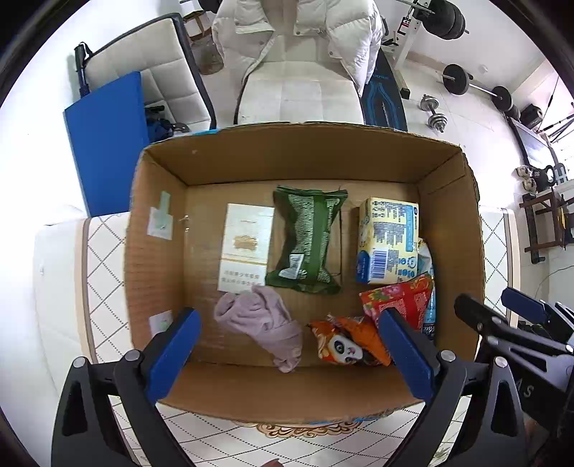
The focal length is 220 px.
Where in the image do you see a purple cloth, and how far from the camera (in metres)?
(262, 320), 0.194 metres

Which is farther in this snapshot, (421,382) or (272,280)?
(272,280)

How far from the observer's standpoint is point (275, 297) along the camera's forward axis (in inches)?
8.91

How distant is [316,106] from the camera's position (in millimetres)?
615

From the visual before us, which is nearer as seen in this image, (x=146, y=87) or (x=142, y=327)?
(x=142, y=327)

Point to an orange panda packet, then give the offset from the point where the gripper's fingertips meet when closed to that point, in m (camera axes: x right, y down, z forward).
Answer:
[344, 345], offset (0.054, 0.062, 0.057)

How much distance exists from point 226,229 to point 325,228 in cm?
11.0

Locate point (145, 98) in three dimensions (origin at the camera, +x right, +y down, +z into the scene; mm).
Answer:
(-457, -461, 475)

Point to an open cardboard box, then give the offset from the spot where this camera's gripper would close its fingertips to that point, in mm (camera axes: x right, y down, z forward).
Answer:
(305, 155), offset (17, -123, 79)

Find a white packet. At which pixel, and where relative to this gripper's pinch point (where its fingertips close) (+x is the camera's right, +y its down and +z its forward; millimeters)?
(246, 248), offset (-47, -29, 111)

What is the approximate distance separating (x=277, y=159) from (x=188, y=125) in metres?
0.601

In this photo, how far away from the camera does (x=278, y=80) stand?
63.7cm

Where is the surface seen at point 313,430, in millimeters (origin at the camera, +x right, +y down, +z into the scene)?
(36, 272, 232)

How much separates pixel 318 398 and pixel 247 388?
0.240 feet

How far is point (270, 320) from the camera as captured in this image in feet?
0.655

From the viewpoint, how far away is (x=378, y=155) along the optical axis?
8.02 inches

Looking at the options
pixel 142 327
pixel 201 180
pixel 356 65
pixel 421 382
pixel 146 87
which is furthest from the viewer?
pixel 356 65

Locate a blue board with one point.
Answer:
(108, 144)

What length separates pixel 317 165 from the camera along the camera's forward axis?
0.757 feet

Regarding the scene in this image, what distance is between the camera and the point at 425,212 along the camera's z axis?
0.806 feet

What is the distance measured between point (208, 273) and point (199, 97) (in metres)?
0.578

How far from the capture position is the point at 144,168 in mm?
171

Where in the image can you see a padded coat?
(353, 38)
